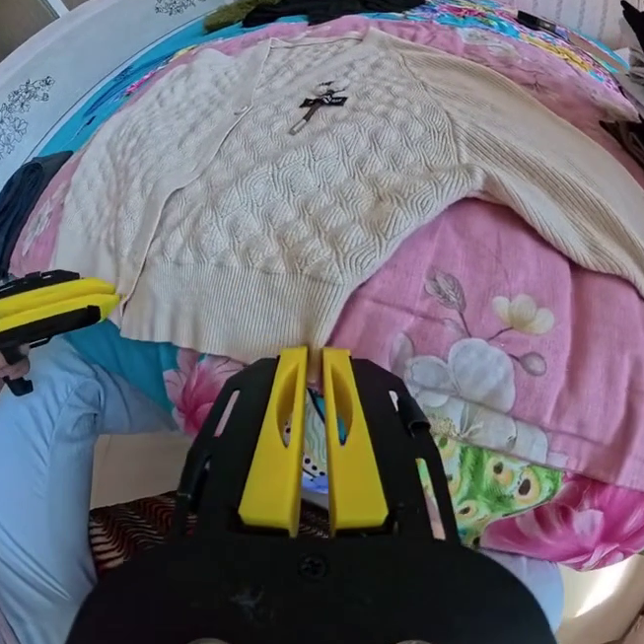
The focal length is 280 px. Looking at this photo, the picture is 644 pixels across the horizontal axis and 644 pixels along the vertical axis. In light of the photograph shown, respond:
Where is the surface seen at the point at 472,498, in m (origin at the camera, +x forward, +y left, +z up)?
(0.152, -0.108, -0.121)

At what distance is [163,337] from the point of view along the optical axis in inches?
8.25

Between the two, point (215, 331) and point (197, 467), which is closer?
point (197, 467)

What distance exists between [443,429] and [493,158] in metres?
0.234

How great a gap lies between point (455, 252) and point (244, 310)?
153mm

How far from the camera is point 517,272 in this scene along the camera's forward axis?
0.168 m

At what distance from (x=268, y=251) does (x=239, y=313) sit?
0.049 m

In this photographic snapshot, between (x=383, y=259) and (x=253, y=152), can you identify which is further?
(x=253, y=152)

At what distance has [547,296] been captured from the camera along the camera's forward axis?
0.159 metres

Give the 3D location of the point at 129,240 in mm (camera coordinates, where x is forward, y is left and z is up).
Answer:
(246, 202, 91)

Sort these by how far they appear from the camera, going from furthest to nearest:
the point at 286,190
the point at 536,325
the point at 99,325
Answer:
1. the point at 99,325
2. the point at 286,190
3. the point at 536,325

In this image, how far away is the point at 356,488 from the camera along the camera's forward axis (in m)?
0.061

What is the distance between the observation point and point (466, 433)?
0.159 m

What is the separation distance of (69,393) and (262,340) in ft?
1.159

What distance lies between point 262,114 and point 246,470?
0.375m

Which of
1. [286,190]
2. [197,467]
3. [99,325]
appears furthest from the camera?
[99,325]

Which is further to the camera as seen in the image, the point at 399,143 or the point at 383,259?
the point at 399,143

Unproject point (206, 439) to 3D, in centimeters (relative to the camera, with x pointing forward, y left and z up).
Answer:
(7.2, 3.4, -3.4)

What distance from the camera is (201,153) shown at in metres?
0.273

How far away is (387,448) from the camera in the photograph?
7.2 centimetres

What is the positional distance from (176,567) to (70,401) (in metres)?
0.416

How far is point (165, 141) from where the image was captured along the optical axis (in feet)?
0.992

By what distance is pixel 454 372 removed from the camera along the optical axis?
16.0cm
